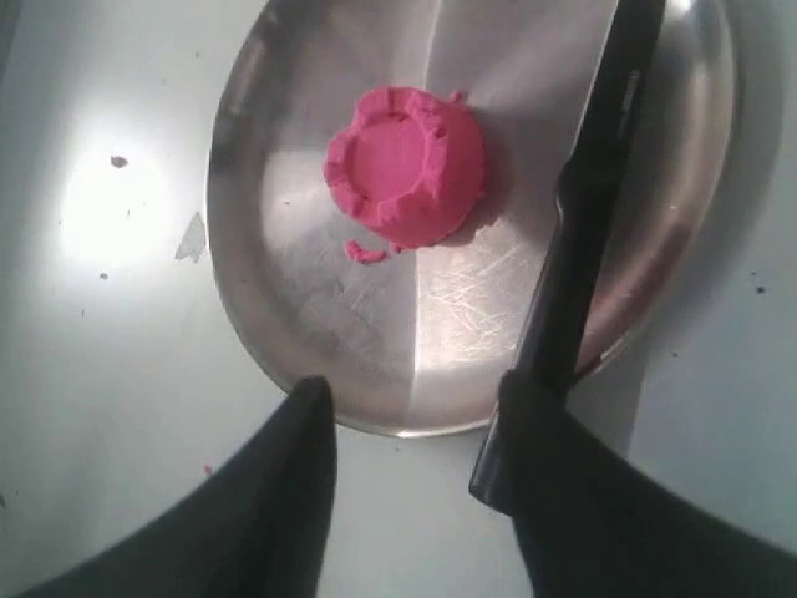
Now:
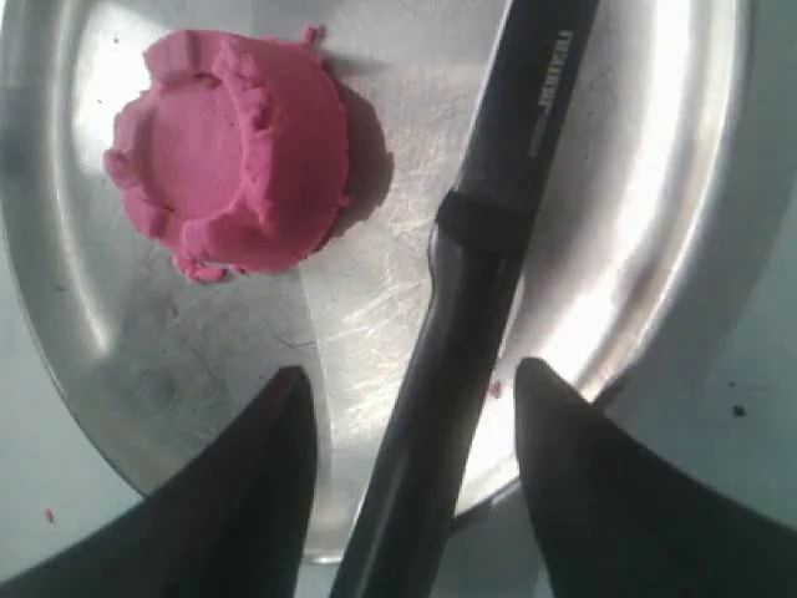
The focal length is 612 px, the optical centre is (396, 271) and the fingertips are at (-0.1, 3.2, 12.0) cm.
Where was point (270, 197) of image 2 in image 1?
[441, 181]
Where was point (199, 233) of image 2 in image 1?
[391, 206]
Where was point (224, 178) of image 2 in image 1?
[407, 174]
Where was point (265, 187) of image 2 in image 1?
[440, 173]
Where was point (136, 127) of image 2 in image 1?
[345, 147]
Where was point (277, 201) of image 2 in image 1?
[443, 185]
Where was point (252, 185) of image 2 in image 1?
[430, 172]
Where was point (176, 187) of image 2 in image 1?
[370, 183]
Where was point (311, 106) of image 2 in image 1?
[464, 132]
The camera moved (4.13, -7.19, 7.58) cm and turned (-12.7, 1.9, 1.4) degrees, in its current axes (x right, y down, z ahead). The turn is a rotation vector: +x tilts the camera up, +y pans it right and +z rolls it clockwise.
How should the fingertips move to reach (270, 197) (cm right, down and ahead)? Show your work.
In image 1: (441, 181)
Lens distortion: small
Corrected for the turn = (441, 181) rotated by (12.7, -1.9, -1.4) degrees = (419, 35)
Disparity in y = 35 - 197 = -162 px
Pixels from centre = 35 - 271 = -236 px
Depth = (focal length * move down - pixels from centre * move ahead) / disparity = (612 * (-7.19) - (-236) * 7.58) / (-162) = (-4400.28 - (-1788.88)) / (-162) = -2611.4 / (-162) = 16.1 cm
Right of the camera = (x - centre x) * depth / focal length = (270 - 396) * 16.1 / 612 = -3.3 cm
Down from the camera = (y - centre y) * depth / focal length = (197 - 271) * 16.1 / 612 = -1.9 cm
From the fingertips = (right, down, depth) - fingertips = (-3.3, -1.9, 16.1) - (-0.1, 3.2, 12.0) = (-3.2, -5.1, 4.1) cm
Between the fingers? no
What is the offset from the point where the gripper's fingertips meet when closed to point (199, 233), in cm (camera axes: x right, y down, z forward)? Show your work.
In image 1: (391, 206)
Lens distortion: small
Corrected for the turn = (391, 206) rotated by (12.7, -1.9, -1.4) degrees = (366, 63)
Disparity in y = 63 - 233 = -170 px
Pixels from centre = 63 - 271 = -208 px
Depth = (focal length * move down - pixels from centre * move ahead) / disparity = (612 * (-7.19) - (-208) * 7.58) / (-170) = (-4400.28 - (-1576.64)) / (-170) = -2823.64 / (-170) = 16.6 cm
Right of the camera = (x - centre x) * depth / focal length = (199 - 396) * 16.6 / 612 = -5.3 cm
Down from the camera = (y - centre y) * depth / focal length = (233 - 271) * 16.6 / 612 = -1.0 cm
From the fingertips = (right, down, depth) - fingertips = (-5.3, -1.0, 16.6) - (-0.1, 3.2, 12.0) = (-5.2, -4.2, 4.6) cm
Between the fingers? no
